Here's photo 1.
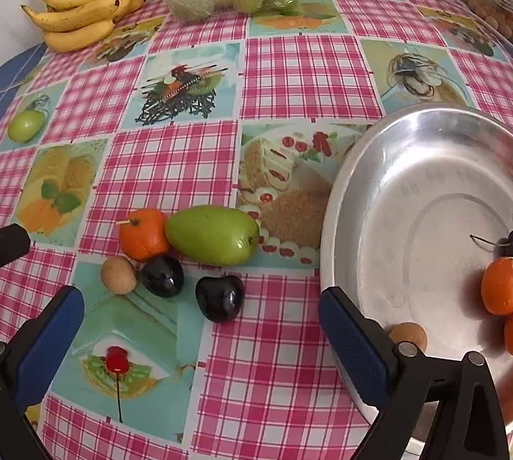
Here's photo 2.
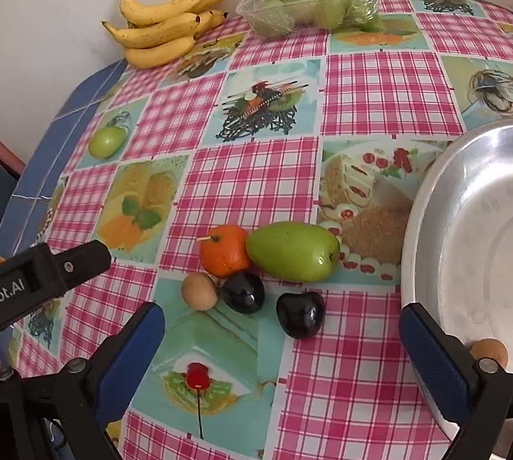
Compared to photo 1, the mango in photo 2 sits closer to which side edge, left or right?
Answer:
right
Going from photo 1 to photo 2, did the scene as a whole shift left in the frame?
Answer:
no
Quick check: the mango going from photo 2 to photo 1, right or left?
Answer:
left
